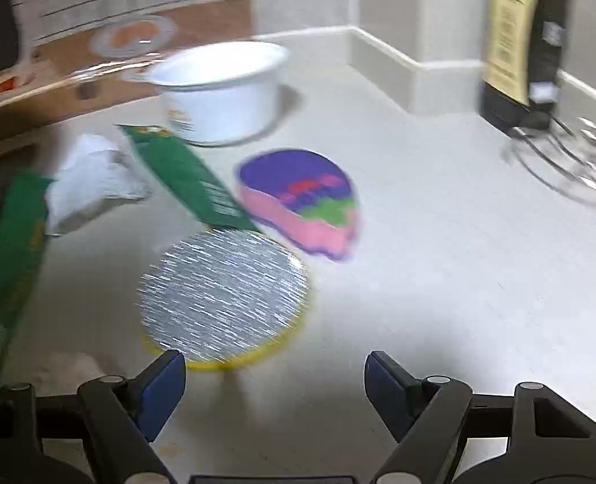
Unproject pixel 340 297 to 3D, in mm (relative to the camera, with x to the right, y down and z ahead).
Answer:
(27, 34, 263)

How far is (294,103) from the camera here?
497mm

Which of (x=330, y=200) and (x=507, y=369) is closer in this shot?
(x=507, y=369)

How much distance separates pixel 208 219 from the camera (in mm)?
309

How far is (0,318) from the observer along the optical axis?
0.250m

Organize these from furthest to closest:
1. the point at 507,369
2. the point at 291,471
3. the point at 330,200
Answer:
the point at 330,200, the point at 507,369, the point at 291,471

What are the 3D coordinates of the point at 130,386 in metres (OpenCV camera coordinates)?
(-0.043, 0.037, 0.099)

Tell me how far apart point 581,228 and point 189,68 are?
430 millimetres

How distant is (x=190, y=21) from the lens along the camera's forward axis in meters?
0.516

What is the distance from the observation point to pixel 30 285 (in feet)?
0.925

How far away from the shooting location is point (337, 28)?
570mm

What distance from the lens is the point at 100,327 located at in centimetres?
25.3

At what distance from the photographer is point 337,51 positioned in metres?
0.584

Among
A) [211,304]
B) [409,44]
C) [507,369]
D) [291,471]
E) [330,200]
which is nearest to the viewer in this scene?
[291,471]

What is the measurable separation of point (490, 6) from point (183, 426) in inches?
19.48

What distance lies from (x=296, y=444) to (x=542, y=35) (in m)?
0.410

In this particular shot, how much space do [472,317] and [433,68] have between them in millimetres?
304

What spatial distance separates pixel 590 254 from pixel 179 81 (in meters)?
0.437

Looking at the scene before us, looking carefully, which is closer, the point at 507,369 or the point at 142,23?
the point at 507,369

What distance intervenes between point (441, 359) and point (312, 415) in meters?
0.079

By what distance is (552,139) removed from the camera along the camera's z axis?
397mm

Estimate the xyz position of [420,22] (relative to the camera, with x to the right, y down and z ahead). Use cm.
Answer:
(13.3, -23.6, 40.3)

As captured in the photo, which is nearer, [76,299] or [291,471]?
[291,471]
